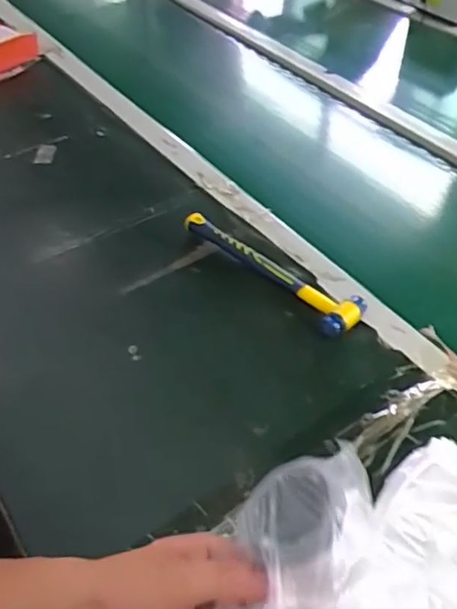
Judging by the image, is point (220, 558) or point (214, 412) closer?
point (220, 558)

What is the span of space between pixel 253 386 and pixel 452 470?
201mm

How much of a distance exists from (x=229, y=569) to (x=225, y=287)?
404 millimetres

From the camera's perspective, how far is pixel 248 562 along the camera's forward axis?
322 mm

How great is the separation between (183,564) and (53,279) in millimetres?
441

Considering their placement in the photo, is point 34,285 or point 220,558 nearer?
point 220,558

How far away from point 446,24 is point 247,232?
0.765m

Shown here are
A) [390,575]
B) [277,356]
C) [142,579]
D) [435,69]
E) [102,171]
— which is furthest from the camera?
[435,69]

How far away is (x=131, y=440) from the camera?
1.839ft

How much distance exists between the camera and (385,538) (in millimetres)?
420

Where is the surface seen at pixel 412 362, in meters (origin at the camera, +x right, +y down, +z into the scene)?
(0.189, 0.059, 0.615)

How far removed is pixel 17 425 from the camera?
56.4 cm

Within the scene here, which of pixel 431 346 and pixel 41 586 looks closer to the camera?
pixel 41 586

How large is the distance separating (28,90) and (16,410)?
63.5 centimetres

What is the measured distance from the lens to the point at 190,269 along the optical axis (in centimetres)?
71.2

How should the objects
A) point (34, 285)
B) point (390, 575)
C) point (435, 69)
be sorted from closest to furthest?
point (390, 575) → point (34, 285) → point (435, 69)

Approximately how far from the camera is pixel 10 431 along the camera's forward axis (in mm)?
561

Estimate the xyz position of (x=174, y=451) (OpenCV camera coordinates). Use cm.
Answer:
(-5.2, 13.9, 55.6)

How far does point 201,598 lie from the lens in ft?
1.027

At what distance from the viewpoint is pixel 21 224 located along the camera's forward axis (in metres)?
0.754

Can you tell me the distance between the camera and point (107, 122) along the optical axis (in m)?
0.924

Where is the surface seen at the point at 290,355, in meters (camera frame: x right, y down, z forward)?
(0.064, 0.052, 0.610)

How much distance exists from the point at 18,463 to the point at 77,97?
650 millimetres
